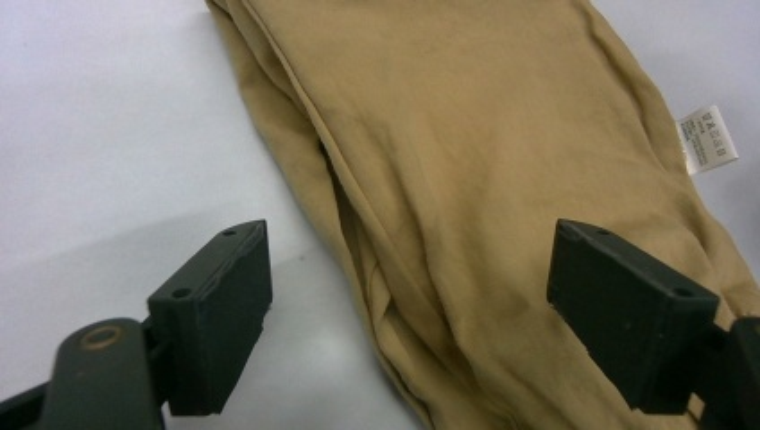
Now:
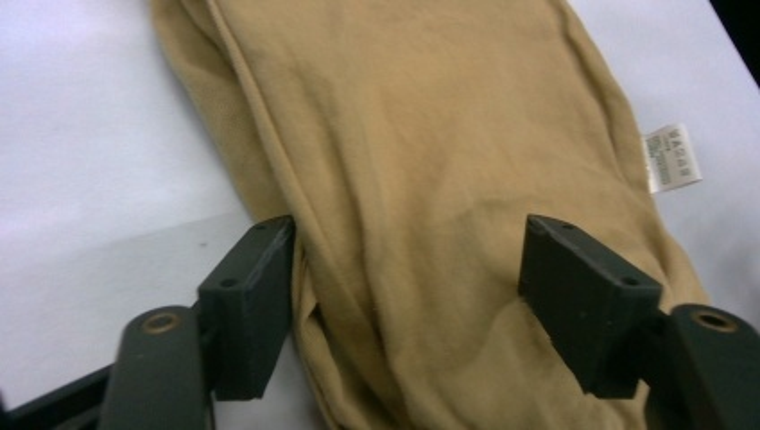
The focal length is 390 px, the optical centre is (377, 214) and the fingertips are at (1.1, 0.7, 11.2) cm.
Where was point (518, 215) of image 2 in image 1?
[560, 211]
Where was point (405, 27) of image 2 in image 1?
[443, 55]
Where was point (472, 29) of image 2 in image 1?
[501, 44]
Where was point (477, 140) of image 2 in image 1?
[516, 146]
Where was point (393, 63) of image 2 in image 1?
[435, 90]
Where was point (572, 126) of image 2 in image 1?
[605, 120]
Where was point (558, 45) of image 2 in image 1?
[585, 45]
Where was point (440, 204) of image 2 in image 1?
[487, 209]
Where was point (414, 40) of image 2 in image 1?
[452, 65]
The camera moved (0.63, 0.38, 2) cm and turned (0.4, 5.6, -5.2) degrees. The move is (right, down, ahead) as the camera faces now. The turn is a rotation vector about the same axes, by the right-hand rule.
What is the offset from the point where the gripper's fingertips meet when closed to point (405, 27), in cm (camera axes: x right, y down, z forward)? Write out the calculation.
Match in image 1: (443, 55)
Lens distortion: small
Corrected for the turn = (443, 55) rotated by (-0.4, -5.6, 5.2) degrees = (418, 65)
Disparity in y = 65 − 27 = 38 px
Pixels from centre = 65 − 214 = -149 px
Depth = (focal length × move down − pixels from centre × move ahead) / disparity = (390 × 0.38 − (-149) × 2) / 38 = (148.2 − (-298)) / 38 = 446.2 / 38 = 11.7 cm
Right of the camera = (x − centre x) × depth / focal length = (405 − 377) × 11.7 / 390 = 0.8 cm
Down from the camera = (y − centre y) × depth / focal length = (27 − 214) × 11.7 / 390 = -5.6 cm
From the fingertips = (right, down, depth) − fingertips = (0.8, -5.6, 11.7) − (1.1, 0.7, 11.2) = (-0.3, -6.3, 0.5) cm
Is that point where the fingertips would close? no
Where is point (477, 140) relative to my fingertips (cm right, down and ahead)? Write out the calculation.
Match in image 1: (516, 146)
Lens distortion: small
Corrected for the turn = (516, 146) rotated by (-0.4, -5.6, 5.2) degrees = (480, 162)
Disparity in y = 162 − 140 = 22 px
Pixels from centre = 162 − 214 = -52 px
Depth = (focal length × move down − pixels from centre × move ahead) / disparity = (390 × 0.38 − (-52) × 2) / 22 = (148.2 − (-104)) / 22 = 252.2 / 22 = 11.5 cm
Right of the camera = (x − centre x) × depth / focal length = (477 − 377) × 11.5 / 390 = 2.9 cm
Down from the camera = (y − centre y) × depth / focal length = (140 − 214) × 11.5 / 390 = -2.2 cm
From the fingertips = (right, down, depth) − fingertips = (2.9, -2.2, 11.5) − (1.1, 0.7, 11.2) = (1.8, -2.9, 0.3) cm
Is that point where the fingertips would close? no
